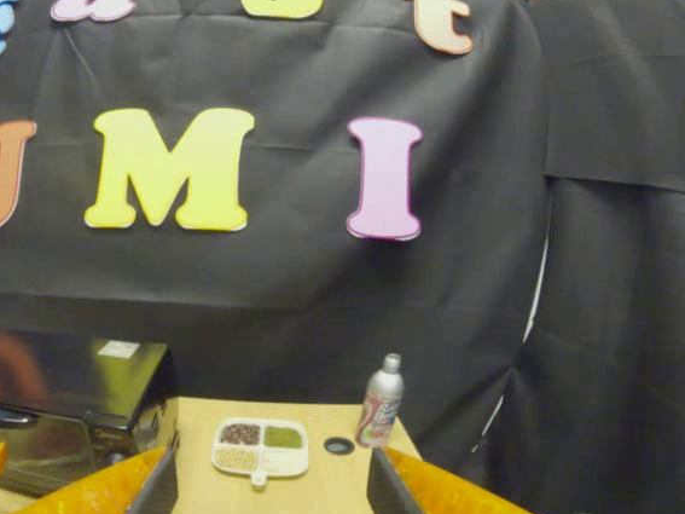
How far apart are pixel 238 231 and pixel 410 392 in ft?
1.88

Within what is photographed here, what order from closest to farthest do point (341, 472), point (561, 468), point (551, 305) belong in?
point (341, 472) < point (561, 468) < point (551, 305)

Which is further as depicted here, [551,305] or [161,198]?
[551,305]

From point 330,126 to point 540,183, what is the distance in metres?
0.53

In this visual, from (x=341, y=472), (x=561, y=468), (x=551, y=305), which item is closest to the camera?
(x=341, y=472)

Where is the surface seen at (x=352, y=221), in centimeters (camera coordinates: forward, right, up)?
(78.6, 2.1, 8.1)

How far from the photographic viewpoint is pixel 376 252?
31.75 inches

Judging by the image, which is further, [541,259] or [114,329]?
[541,259]

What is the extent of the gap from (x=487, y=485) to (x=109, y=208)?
121.6 centimetres

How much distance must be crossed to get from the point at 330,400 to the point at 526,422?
19.77 inches

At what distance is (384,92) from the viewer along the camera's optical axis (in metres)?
0.79

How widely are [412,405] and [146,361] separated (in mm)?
656

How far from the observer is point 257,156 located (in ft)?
2.43

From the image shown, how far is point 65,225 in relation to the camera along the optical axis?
646mm

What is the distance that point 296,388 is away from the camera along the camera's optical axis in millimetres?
803

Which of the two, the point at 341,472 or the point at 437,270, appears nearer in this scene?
the point at 341,472

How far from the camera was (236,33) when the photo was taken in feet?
2.33

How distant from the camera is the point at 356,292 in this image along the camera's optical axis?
805 millimetres

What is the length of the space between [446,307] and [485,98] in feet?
1.91

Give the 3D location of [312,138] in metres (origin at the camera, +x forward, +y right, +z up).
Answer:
(0.762, -0.053, 0.279)

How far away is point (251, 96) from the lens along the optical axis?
0.73 metres

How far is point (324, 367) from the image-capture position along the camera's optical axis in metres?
0.81

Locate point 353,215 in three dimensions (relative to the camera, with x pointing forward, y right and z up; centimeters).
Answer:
(78.5, 2.4, 9.5)
